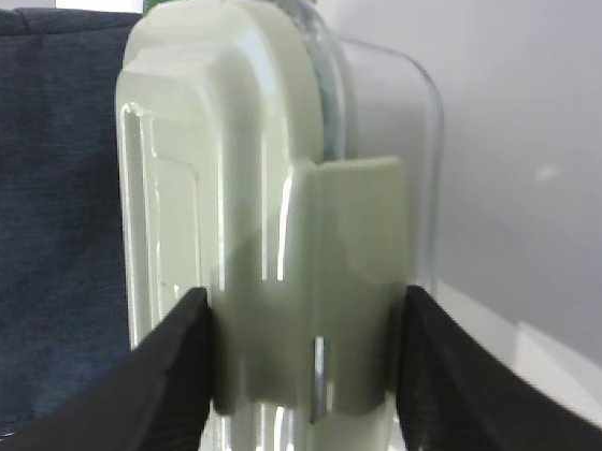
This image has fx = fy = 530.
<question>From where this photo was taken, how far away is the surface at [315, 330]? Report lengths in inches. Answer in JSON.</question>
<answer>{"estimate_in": 3.6}</answer>
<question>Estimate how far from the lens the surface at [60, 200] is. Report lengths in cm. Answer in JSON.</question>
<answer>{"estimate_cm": 26.7}</answer>
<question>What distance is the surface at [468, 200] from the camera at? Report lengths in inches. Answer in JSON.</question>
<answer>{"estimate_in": 4.9}</answer>
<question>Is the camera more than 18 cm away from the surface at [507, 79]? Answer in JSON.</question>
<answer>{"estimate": false}</answer>
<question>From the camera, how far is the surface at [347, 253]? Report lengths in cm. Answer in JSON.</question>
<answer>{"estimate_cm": 9.1}</answer>
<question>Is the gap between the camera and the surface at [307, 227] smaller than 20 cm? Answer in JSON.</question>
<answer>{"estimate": true}</answer>
